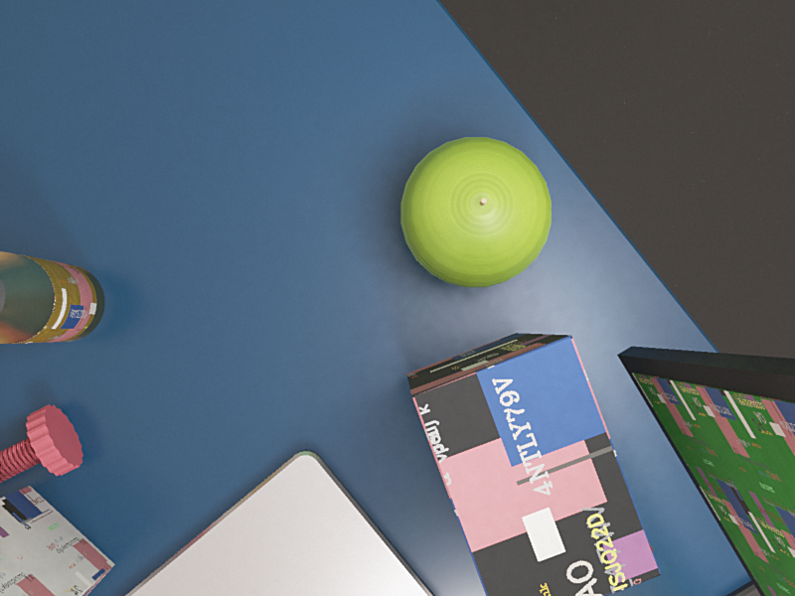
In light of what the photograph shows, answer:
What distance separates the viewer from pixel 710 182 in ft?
4.633

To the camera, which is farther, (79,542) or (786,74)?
(786,74)

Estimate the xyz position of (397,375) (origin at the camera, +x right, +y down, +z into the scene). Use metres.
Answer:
(0.000, 0.045, 0.533)

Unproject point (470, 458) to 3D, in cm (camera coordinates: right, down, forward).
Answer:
(2.9, 6.3, 36.2)

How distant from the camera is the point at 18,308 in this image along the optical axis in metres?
0.427

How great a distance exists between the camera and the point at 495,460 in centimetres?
36.2

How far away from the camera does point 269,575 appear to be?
0.517m

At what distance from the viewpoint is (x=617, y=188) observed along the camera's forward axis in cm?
141.1

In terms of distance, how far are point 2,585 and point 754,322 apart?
1228 mm

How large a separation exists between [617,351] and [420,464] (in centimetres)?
13.2

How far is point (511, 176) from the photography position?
46.5 centimetres

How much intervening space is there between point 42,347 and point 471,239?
0.855ft

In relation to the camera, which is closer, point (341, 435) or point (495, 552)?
point (495, 552)

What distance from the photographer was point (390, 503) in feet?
1.740

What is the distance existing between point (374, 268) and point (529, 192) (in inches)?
4.39

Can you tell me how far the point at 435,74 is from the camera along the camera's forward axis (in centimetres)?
53.9

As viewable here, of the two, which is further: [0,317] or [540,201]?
[540,201]

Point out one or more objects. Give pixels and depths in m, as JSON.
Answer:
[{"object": "box", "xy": [533, 470], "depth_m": 0.362}]
